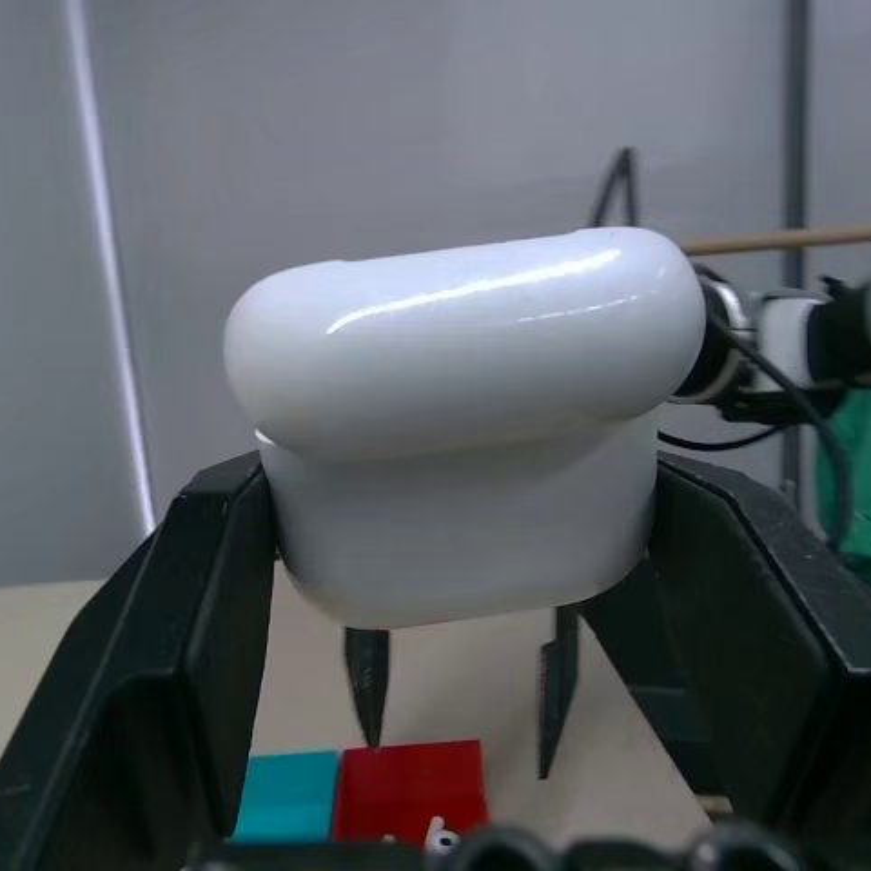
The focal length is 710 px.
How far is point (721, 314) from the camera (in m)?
0.359
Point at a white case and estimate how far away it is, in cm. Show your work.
Location: (463, 438)
Edge pixels: (261, 457), (658, 408)
Span in pixels = sqrt((658 - 261)^2 + (457 - 408)^2) = 400 px
Real span: about 4.8 cm
Depth = focal length * real span / span in pixels = 710 * 4.8 / 400 = 8.5 cm
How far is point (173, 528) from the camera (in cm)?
7.6
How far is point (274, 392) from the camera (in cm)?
7.4
